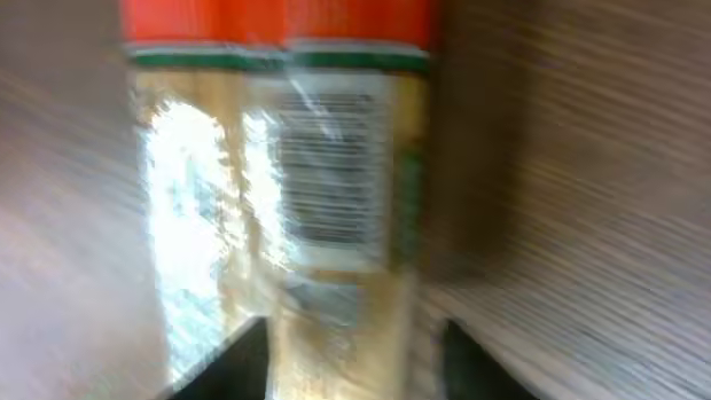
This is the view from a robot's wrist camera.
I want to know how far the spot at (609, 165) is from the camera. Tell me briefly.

Somewhere near 0.087 metres.

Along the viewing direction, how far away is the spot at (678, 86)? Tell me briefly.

Approximately 0.078 metres.

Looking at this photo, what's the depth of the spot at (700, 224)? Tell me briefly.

Looks like 0.082 metres.

